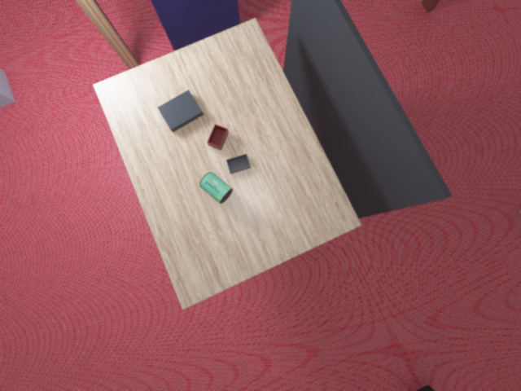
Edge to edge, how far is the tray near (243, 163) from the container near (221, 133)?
roughly 48 millimeters
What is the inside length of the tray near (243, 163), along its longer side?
roughly 76 millimeters
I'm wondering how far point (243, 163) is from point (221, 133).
roughly 156 millimeters
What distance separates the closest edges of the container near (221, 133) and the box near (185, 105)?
roughly 76 millimeters
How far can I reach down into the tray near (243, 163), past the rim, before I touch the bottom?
roughly 12 millimeters
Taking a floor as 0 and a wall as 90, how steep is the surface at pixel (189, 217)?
roughly 0°
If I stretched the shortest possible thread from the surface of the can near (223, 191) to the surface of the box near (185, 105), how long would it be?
roughly 234 millimeters
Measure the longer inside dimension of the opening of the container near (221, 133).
roughly 74 millimeters
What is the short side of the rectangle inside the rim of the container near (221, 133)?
roughly 48 millimeters
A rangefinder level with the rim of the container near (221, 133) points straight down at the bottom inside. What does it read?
roughly 36 millimeters
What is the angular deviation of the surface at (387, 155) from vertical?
roughly 0°
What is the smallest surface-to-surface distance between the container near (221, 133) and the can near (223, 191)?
roughly 101 millimeters
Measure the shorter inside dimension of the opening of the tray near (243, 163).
roughly 48 millimeters
